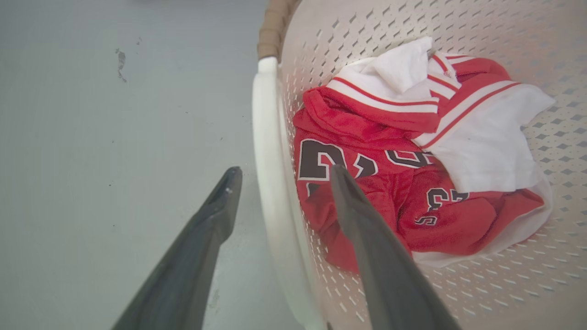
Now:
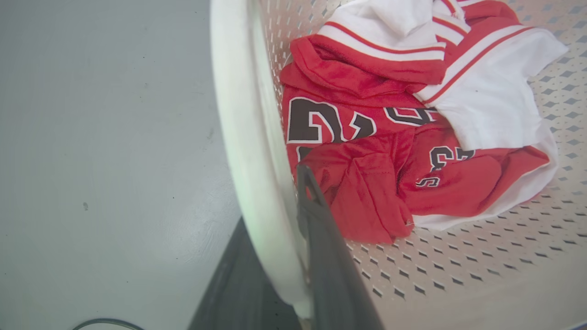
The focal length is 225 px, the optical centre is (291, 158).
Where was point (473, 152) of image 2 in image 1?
[467, 194]
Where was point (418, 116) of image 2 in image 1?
[416, 159]
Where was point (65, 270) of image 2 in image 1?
out of view
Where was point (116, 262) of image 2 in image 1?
out of view
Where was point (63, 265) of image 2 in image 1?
out of view
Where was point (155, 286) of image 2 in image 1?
out of view
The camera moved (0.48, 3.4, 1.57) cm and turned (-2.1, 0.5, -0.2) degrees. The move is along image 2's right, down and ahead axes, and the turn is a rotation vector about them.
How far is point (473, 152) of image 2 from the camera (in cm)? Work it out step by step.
In image 1: (467, 194)
Lens distortion: small
With the camera's turn undone = (467, 194) rotated by (2.1, -0.5, 0.2) degrees = (463, 186)
Shift in y = 186 - 152 = 34 px
Pixels from centre = 186 - 158 = 28 px
Depth = (focal length · move down - pixels from centre · move ahead) / shift = (225 · 3.4 - 28 · 1.57) / 34 = (765 - 43.96) / 34 = 721.04 / 34 = 21.2 cm
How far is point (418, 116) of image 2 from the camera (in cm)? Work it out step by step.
In image 1: (416, 159)
Lens distortion: small
With the camera's turn undone = (416, 159) rotated by (2.1, -0.5, 0.2) degrees = (414, 151)
Shift in y = 151 - 116 = 35 px
Pixels from centre = 151 - 158 = -7 px
Depth = (focal length · move down - pixels from centre · move ahead) / shift = (225 · 3.4 - (-7) · 1.57) / 35 = (765 - (-10.99)) / 35 = 775.99 / 35 = 22.2 cm
